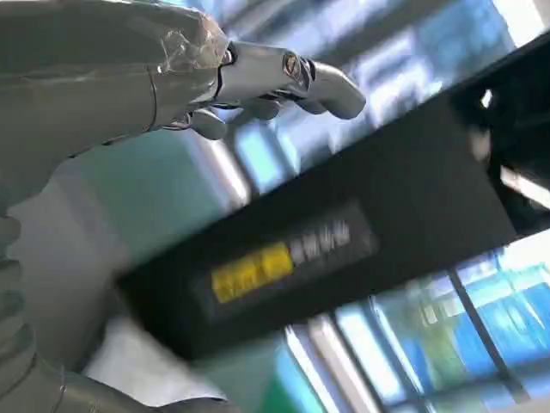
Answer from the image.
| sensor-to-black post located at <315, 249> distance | 338 millimetres |
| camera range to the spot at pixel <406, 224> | 308 millimetres |
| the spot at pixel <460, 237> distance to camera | 297 millimetres |
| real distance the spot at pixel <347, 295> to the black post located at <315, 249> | 51 millimetres |
